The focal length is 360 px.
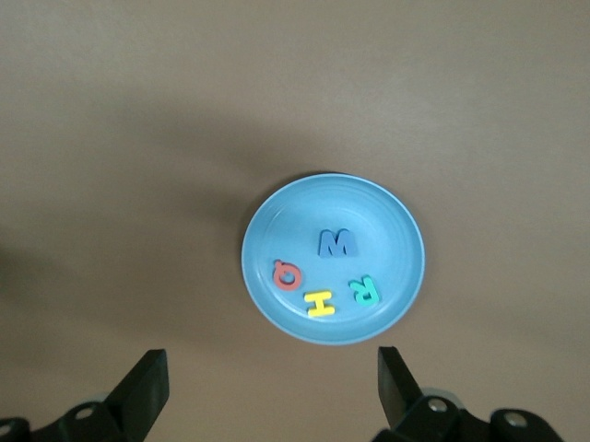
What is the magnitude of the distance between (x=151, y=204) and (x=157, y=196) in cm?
1.2

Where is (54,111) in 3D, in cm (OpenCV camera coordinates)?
(-26.7, -12.2, 38.9)

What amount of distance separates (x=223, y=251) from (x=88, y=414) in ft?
1.038

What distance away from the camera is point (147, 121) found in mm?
384

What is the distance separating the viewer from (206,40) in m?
0.359

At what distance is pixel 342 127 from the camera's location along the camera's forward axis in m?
0.371

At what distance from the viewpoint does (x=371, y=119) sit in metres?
0.367

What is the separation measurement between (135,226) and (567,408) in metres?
0.567

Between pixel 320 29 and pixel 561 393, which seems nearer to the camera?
pixel 320 29

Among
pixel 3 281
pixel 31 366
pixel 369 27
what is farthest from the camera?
pixel 31 366

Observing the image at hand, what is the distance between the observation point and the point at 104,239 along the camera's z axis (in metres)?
0.423

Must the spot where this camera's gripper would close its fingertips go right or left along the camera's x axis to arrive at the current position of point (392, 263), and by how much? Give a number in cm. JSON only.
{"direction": "right", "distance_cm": 11.7}

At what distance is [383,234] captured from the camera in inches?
15.37

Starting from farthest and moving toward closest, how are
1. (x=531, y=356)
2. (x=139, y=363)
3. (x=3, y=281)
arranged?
(x=3, y=281)
(x=531, y=356)
(x=139, y=363)

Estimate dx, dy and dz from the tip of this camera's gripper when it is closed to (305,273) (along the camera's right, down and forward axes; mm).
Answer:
(21, -2, 246)

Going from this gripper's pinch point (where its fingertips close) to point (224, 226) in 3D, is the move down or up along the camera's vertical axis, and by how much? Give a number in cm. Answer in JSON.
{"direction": "up", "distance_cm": 5.6}

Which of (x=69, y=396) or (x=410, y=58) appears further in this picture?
(x=69, y=396)

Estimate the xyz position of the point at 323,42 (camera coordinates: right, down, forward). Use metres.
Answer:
(0.026, -0.179, 0.352)

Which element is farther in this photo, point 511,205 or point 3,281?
point 3,281

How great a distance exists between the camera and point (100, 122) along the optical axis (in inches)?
15.28

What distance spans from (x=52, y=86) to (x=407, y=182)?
39.7 centimetres

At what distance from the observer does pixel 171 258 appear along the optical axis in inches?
16.65

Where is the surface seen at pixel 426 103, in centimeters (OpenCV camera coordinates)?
(13.1, -12.1, 35.9)

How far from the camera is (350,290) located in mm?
411

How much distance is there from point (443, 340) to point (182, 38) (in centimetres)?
44.4

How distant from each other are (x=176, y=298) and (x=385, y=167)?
292mm

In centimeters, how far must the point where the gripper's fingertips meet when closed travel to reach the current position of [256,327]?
28.6
